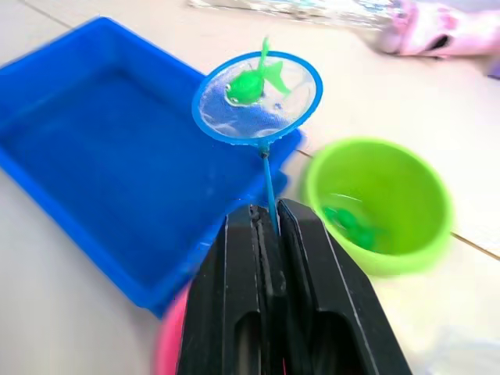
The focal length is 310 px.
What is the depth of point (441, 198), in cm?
23.2
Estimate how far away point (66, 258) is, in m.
0.271
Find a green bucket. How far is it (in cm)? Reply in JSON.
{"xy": [367, 163], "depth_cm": 26.9}
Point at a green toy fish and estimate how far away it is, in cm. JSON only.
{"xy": [245, 89], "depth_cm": 18.0}
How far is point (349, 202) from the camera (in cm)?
29.3
